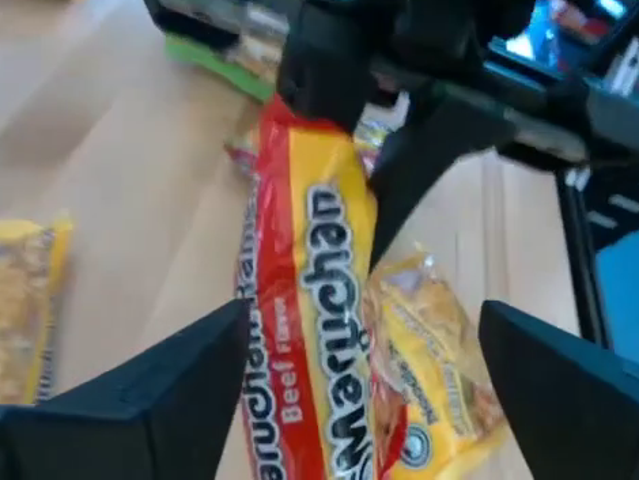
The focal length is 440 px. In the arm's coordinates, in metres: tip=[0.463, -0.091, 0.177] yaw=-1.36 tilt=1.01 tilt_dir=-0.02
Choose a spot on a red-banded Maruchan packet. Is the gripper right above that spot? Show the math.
Red-banded Maruchan packet: pixel (322, 411)
Where the gripper would land: (232, 450)
Gap right in the picture: about -0.003 m
Gap up in the picture: about -0.017 m, after correcting for the viewing angle (in raw pixels, the point is above the landing spot)
Picture right, in the arm's axes = (cos(yaw), sin(yaw)) = (cos(-1.36), sin(-1.36)) = (0.209, -0.978)
Picture up, in the arm's axes = (-sin(yaw), cos(yaw)) = (0.978, 0.209)
Move = gap right * picture right + gap up * picture up = -0.003 * (0.209, -0.978) + (-0.017) * (0.978, 0.209) = (-0.017, -0.001) m
Goal = tip + move = (0.463, -0.091) + (-0.017, -0.001) = (0.446, -0.092) m
Distance to move = sqrt((-0.017)^2 + (-0.001)^2) = 0.017 m
Lined up (within 0.02 m)? 0.017 < 0.02, so yes
